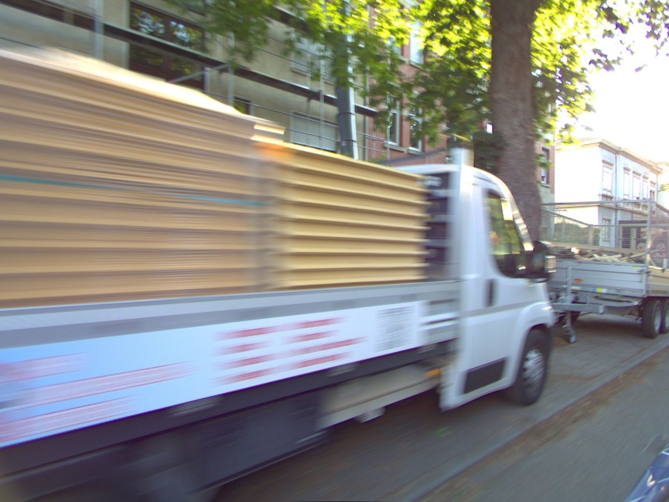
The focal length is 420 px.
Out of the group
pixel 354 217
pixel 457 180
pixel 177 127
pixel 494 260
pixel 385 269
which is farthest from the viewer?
pixel 494 260

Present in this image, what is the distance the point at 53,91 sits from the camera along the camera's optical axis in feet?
4.67

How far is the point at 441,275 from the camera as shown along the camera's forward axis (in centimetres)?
327

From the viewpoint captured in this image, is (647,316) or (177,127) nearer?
(177,127)

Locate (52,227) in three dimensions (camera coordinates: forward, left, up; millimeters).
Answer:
(1412, 948, 78)

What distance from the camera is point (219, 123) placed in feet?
5.67

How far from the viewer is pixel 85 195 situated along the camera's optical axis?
1484 millimetres

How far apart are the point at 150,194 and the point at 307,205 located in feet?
2.58

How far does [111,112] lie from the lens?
1561mm

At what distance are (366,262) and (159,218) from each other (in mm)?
1176

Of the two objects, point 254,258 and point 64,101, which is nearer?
point 64,101

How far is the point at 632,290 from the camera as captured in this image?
248 inches

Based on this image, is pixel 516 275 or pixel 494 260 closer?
pixel 494 260

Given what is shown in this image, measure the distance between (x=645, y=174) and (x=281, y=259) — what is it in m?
47.4

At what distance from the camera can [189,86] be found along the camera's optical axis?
171 centimetres

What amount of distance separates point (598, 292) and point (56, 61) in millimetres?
7564

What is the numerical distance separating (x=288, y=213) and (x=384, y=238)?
0.79 metres

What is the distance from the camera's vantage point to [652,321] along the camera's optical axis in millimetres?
6880

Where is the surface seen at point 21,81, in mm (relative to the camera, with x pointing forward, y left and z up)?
(1367, 1020, 534)

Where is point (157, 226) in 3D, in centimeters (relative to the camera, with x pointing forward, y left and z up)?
(161, 68, 9)

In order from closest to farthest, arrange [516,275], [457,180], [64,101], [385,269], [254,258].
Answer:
[64,101] → [254,258] → [385,269] → [457,180] → [516,275]

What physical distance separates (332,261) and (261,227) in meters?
0.41

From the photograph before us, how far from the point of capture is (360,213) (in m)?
2.39
